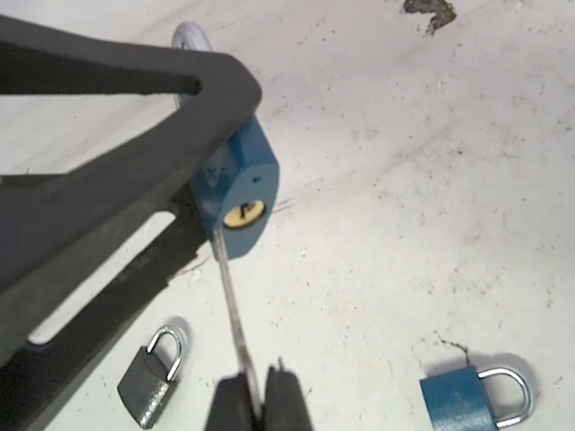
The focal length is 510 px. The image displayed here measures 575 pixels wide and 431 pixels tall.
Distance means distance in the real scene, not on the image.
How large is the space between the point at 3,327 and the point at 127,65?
0.055 metres

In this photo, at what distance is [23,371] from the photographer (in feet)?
0.356

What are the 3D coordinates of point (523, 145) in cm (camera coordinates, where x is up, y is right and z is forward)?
(3.2, 11.0, 24.4)

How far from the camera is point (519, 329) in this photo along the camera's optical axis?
235 millimetres

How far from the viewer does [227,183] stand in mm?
114

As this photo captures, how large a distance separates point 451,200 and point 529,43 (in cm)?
8.3

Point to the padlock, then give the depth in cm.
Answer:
(247,175), 11.2 cm

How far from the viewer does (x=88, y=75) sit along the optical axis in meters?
0.100

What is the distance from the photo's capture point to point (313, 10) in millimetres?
317

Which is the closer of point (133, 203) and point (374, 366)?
point (133, 203)

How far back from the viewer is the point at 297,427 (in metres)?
0.084

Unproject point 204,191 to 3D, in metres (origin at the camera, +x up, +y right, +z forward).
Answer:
(0.006, -0.020, 0.122)

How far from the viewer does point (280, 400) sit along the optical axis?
3.52 inches

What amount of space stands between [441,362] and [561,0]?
172 mm

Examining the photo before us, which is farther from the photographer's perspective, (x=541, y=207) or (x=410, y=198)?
(x=410, y=198)

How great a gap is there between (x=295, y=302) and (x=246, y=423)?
204 millimetres

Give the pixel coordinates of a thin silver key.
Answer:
(234, 314)

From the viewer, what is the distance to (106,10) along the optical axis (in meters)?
0.433

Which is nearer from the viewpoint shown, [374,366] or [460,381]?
[460,381]
